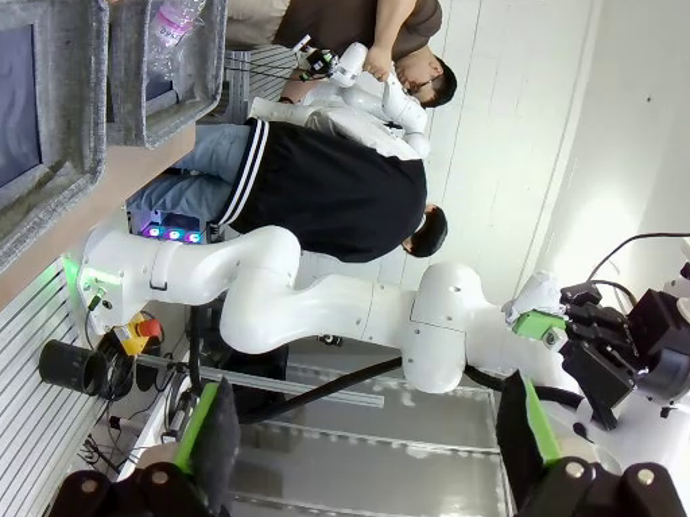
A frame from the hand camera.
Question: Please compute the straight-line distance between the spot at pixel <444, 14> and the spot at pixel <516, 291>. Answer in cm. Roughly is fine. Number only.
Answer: 218

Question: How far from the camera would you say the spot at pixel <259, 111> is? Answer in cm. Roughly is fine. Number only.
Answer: 181

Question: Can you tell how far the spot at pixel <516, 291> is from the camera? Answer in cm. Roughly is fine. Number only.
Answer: 376

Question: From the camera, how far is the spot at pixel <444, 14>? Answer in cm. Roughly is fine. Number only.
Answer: 286

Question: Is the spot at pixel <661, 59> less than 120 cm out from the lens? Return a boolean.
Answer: False

